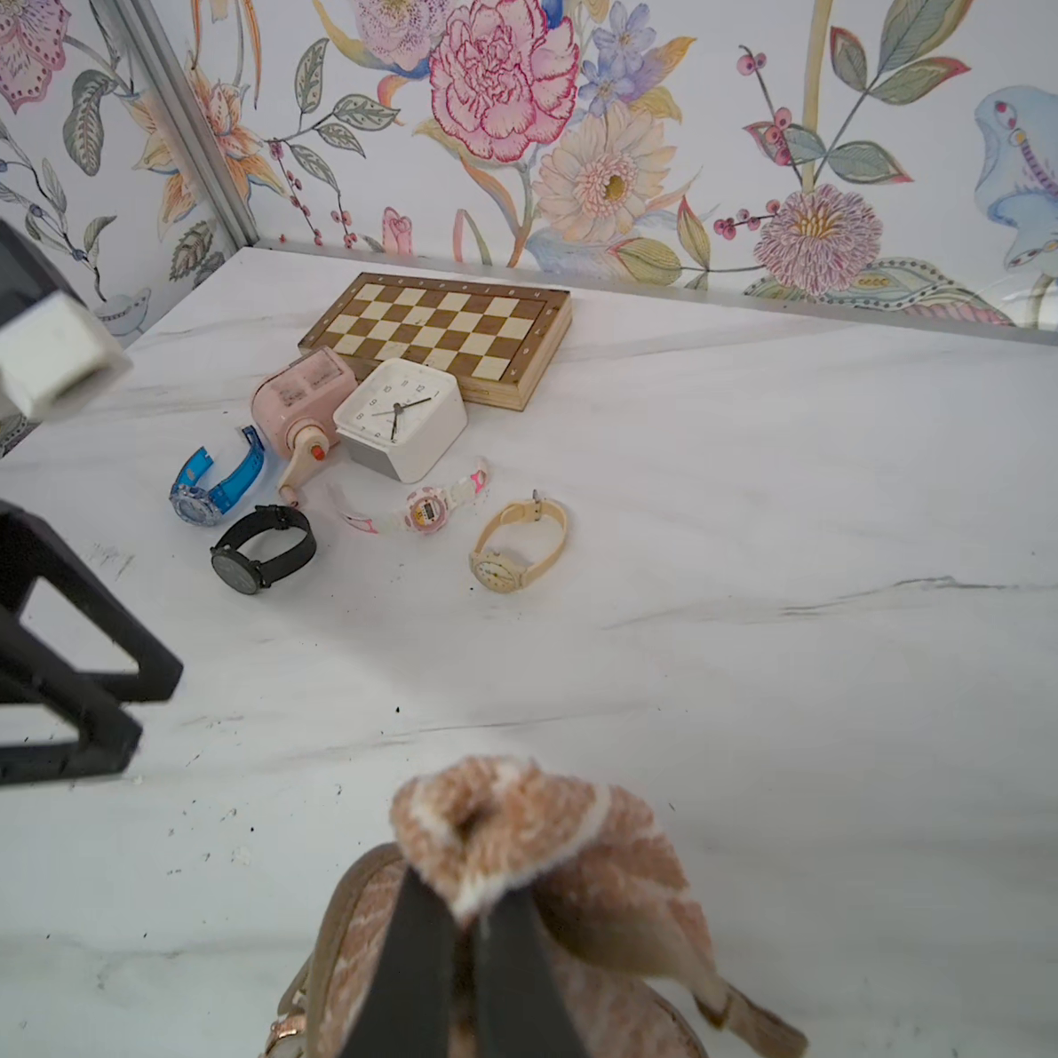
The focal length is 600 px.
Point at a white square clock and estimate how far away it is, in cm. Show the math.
Location: (402, 412)
Endpoints: (363, 465), (438, 370)
Apparent size = √((438 - 363)² + (465 - 370)²) = 121 px
Physical size ≈ 9.6 cm
Distance from the camera = focal length × physical size / apparent size = 600 × 9.6 / 121 = 47.6 cm
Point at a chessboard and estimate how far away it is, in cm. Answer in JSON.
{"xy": [480, 330], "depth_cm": 53.6}
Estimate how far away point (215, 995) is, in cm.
30.1
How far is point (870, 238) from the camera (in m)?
0.478
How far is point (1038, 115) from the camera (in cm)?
38.7
